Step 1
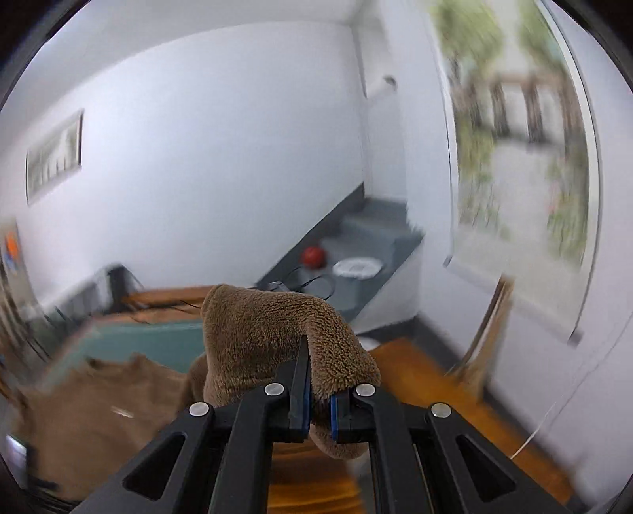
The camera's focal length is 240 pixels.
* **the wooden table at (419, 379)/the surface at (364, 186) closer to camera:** wooden table at (419, 379)
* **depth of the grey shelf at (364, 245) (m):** 1.77
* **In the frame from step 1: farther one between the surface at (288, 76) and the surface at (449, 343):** surface at (288, 76)
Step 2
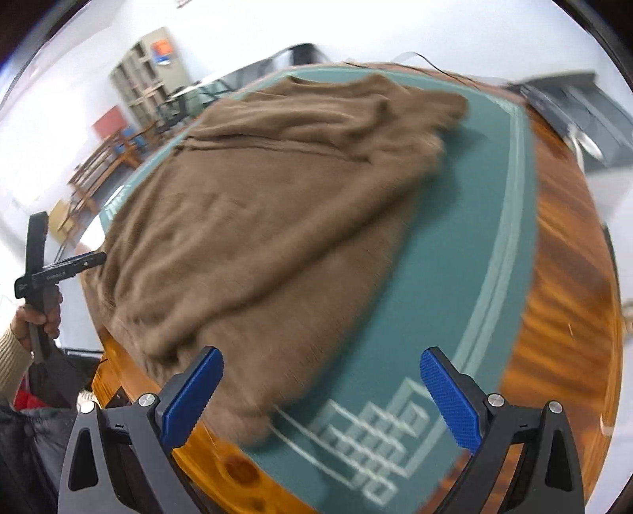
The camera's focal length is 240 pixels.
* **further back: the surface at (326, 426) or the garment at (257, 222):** garment at (257, 222)
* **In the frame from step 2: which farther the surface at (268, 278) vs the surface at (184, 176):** surface at (184, 176)
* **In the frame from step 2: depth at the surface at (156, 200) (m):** 0.31
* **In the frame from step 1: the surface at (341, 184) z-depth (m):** 2.15
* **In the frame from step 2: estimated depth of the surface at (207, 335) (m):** 0.17
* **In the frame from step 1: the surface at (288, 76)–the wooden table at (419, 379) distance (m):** 2.50
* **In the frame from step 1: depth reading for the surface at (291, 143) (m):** 1.92
